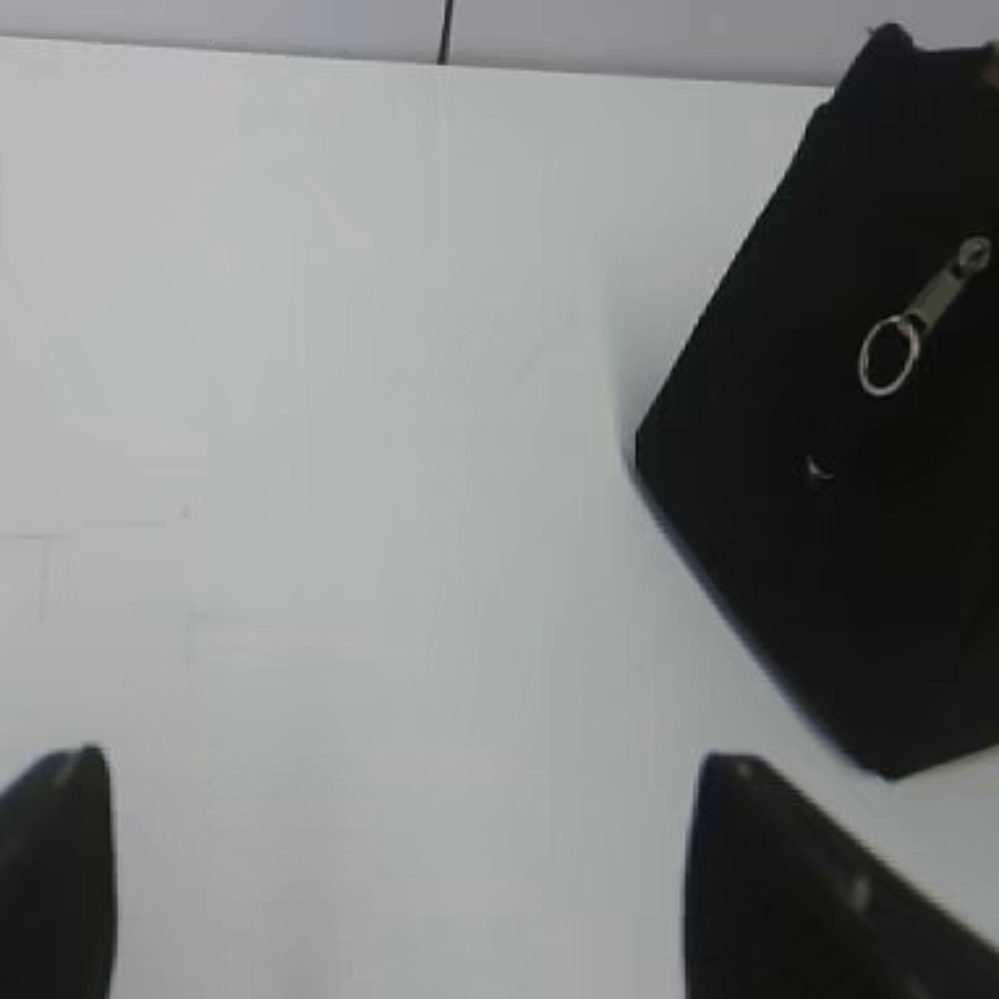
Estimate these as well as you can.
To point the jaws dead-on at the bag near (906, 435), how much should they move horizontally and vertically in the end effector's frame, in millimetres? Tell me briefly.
It's 135 millimetres right and 30 millimetres down.
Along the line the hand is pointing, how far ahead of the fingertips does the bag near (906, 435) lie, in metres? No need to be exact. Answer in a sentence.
Projected onto the approach axis, the distance from the fingertips to the bag near (906, 435) comes to 0.22 metres.
